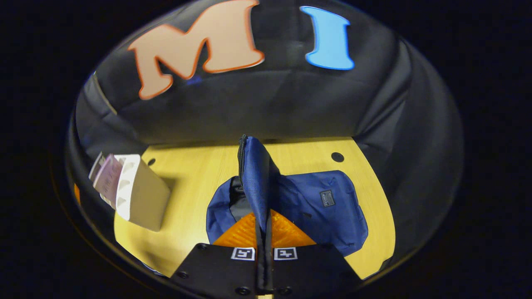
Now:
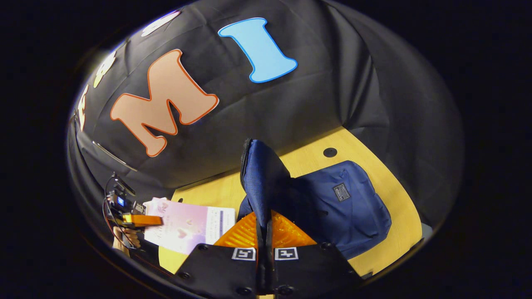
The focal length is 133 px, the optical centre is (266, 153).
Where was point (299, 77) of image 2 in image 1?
[347, 78]
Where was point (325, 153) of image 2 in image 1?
[332, 156]
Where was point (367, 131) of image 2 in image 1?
[369, 150]
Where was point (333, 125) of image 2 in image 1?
[346, 133]
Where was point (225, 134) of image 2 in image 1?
[245, 99]
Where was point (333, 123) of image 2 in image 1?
[348, 131]
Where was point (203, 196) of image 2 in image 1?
[182, 162]
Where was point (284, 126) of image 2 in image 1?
[308, 115]
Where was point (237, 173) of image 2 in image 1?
[231, 147]
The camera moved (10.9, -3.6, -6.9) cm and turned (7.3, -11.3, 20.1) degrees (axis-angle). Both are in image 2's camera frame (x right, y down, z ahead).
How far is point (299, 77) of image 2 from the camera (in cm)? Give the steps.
Match in image 1: (347, 78)
Lens distortion: too large to triangulate
Depth ≈ 36.4 cm
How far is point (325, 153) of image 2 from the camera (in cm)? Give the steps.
Match in image 1: (332, 156)
Lens distortion: too large to triangulate
Depth ≈ 48.7 cm
